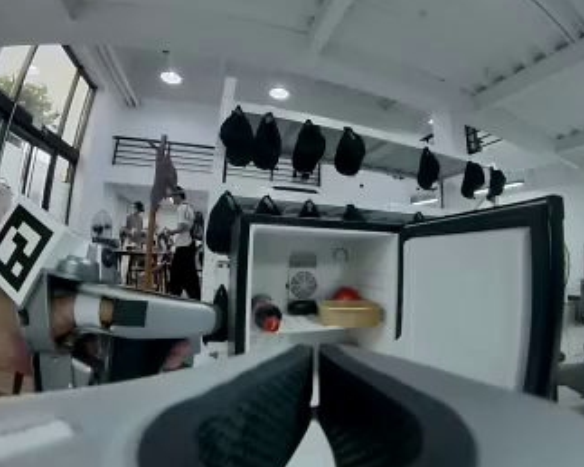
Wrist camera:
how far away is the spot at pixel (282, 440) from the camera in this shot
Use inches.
3.6 in
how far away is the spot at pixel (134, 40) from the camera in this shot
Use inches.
63.2 in
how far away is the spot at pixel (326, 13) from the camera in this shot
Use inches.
58.1 in
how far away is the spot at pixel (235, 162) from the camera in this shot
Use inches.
47.8 in
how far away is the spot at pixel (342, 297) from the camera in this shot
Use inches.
31.2 in
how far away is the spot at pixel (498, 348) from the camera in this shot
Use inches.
13.1 in
